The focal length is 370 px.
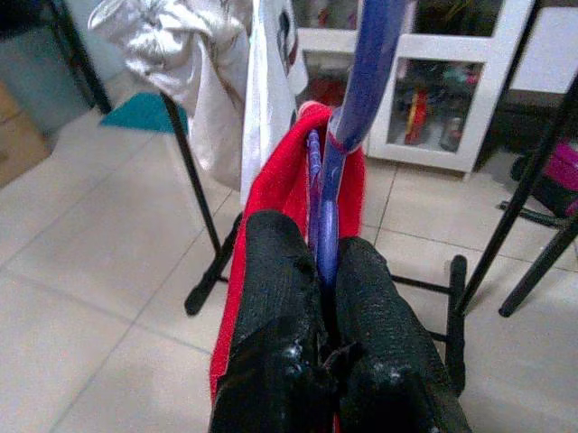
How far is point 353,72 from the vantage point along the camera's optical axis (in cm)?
6.1

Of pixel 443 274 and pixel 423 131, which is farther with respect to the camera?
pixel 423 131

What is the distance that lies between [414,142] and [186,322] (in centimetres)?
88.8

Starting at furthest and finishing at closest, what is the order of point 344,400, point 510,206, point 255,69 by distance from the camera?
point 510,206 → point 255,69 → point 344,400

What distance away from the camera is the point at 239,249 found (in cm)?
12.5

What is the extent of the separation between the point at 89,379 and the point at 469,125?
1190mm

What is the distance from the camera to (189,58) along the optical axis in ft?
1.607

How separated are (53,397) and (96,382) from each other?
0.303ft

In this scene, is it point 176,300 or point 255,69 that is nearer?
point 255,69

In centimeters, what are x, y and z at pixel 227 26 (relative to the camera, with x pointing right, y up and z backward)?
(-8.2, 24.4, -47.8)

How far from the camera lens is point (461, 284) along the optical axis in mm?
910

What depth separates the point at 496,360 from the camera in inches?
31.61

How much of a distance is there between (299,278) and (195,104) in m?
0.544

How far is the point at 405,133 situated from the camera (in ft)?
3.914

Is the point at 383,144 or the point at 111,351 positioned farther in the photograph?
the point at 383,144

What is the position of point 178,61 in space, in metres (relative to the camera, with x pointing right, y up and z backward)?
(-0.153, 0.206, -0.499)

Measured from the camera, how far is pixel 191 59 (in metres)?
0.492

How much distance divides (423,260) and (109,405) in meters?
0.839

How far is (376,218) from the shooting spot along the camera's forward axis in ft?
3.636

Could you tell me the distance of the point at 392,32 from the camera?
0.055 m

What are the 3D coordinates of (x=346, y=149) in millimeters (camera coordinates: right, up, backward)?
(12, 13, -76)

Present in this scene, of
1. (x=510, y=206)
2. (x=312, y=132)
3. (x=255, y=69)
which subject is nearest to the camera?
(x=312, y=132)

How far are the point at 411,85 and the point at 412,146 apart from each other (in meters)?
0.198
